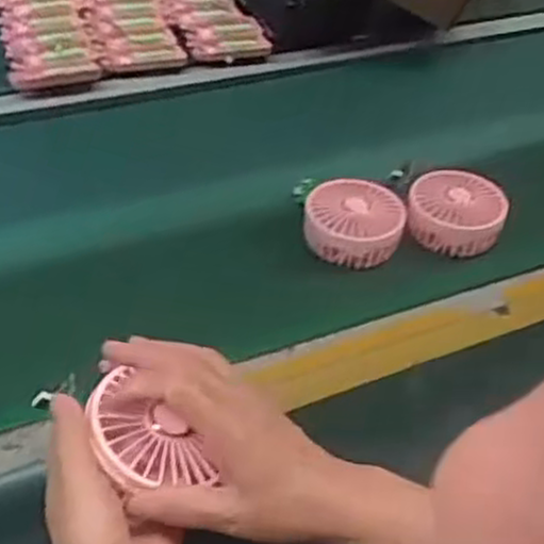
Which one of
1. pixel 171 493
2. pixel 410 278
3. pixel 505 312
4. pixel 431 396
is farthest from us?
pixel 410 278

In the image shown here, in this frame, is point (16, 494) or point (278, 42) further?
point (278, 42)

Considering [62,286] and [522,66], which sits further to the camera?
[522,66]

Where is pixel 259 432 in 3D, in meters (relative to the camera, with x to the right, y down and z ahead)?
(-0.007, 0.087, 0.452)

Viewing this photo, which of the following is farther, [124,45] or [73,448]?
[124,45]

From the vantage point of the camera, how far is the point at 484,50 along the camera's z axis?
3.518 feet

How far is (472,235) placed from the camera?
75.1 cm

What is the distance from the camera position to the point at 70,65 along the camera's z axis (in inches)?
36.64

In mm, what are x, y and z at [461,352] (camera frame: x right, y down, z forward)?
(150, 64, 665)

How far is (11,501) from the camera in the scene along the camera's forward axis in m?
0.524

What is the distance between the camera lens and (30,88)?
900mm

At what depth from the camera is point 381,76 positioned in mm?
1026

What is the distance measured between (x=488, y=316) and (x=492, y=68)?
477mm

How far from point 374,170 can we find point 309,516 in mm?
552

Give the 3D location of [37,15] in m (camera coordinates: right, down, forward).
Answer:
(-0.275, -0.301, 1.010)

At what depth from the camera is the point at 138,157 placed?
37.11 inches

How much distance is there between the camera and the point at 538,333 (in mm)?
681

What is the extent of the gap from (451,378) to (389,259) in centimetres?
13.9

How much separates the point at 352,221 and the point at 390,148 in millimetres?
244

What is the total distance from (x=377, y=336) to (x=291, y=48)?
499 mm

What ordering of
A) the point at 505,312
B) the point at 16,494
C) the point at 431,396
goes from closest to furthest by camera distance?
the point at 16,494 < the point at 431,396 < the point at 505,312

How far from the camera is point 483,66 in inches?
41.83

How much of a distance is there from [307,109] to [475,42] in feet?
0.893
